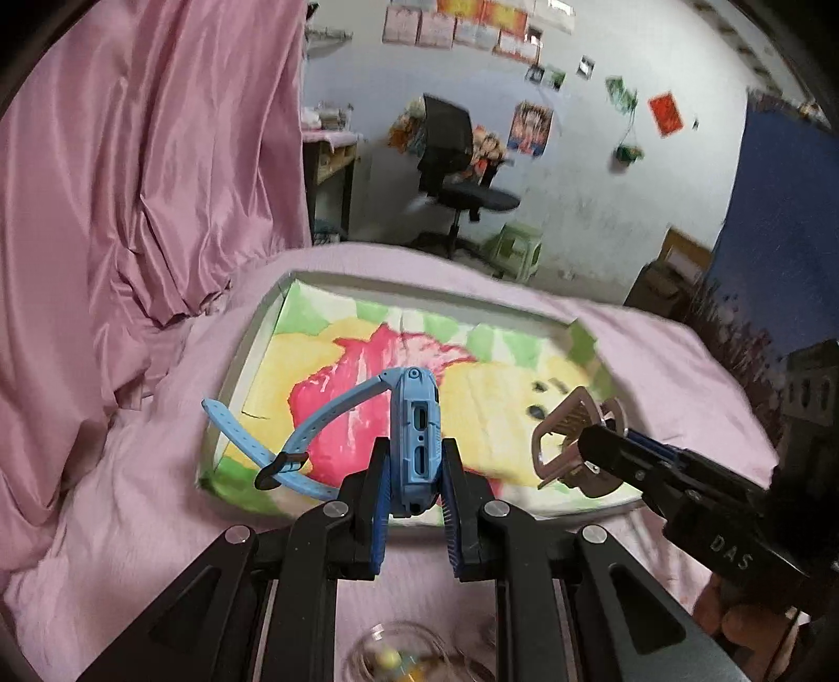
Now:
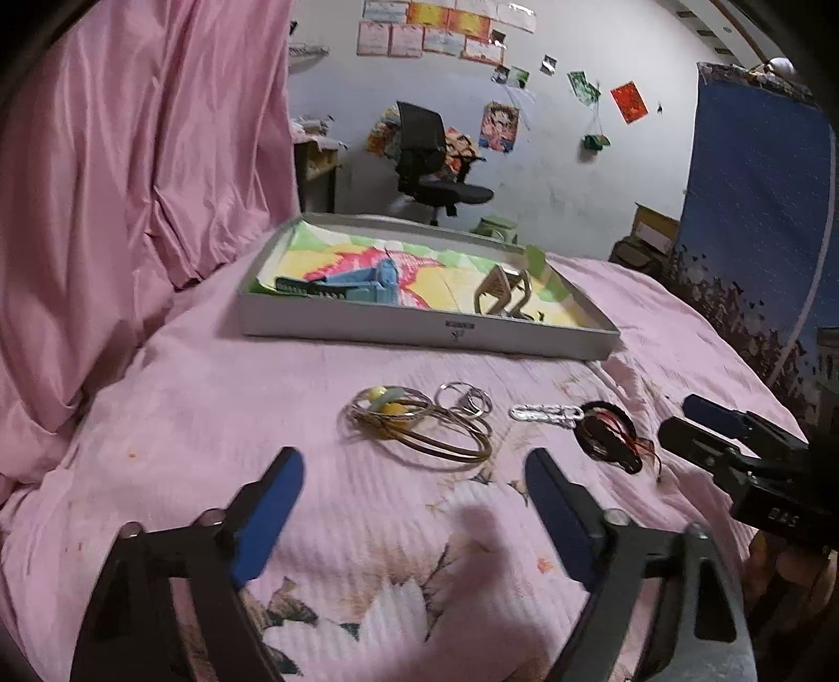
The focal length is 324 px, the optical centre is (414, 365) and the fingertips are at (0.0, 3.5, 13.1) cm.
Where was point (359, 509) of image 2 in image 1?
out of view
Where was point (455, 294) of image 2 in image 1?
[487, 425]
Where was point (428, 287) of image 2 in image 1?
[454, 411]
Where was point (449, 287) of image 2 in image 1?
[480, 410]
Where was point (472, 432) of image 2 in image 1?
out of view
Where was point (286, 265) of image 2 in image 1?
[269, 367]
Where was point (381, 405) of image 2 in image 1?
[391, 676]
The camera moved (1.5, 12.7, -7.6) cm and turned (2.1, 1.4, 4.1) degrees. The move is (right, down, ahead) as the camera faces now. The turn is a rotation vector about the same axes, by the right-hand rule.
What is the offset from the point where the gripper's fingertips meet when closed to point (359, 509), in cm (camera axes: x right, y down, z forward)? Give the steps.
Same point in image 1: out of view, so can't triangulate
Depth by eye: about 11.5 cm
Right of the camera: about -2.1 cm
Down from the camera: about 5.6 cm
Offset = (right, down, depth) - fingertips = (-2.1, 5.6, 11.5) - (0.0, 3.5, 13.1) = (-2.1, 2.1, -1.6) cm
Is that point where the fingertips would close? maybe
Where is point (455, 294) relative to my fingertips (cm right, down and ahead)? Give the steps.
Same point in image 1: (487, 425)
Lens distortion: small
Without the rotation = (487, 425) rotated by (-2.1, -1.4, -4.1) degrees = (484, 432)
Shift in y = 432 - 294 = 138 px
Pixels from centre = 432 - 365 = 67 px
Depth = (focal length * move down - pixels from centre * move ahead) / shift = (324 * 12.7 - 67 * (-7.6)) / 138 = (4114.8 - (-509.2)) / 138 = 4624 / 138 = 33.5 cm
Right of the camera: about 4.3 cm
Down from the camera: about -7.5 cm
Offset = (right, down, depth) - fingertips = (4.3, -7.5, 33.5) - (0.0, 3.5, 13.1) = (4.3, -11.0, 20.4) cm
Is that point where the fingertips would close? no
